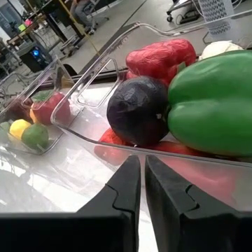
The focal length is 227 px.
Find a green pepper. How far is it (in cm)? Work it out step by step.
Position in the image: (230, 105)
Edge pixels: (232, 50), (242, 156)
Apparent span = sqrt((242 - 232)**2 + (156 - 50)**2) = 106 px
Physical span ~ 7.4 cm
Depth = focal length * physical span / apparent span = 227 * 7.4 / 106 = 15.8 cm
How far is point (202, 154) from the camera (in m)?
0.184
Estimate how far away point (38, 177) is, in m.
0.361
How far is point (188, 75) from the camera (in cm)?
16.7
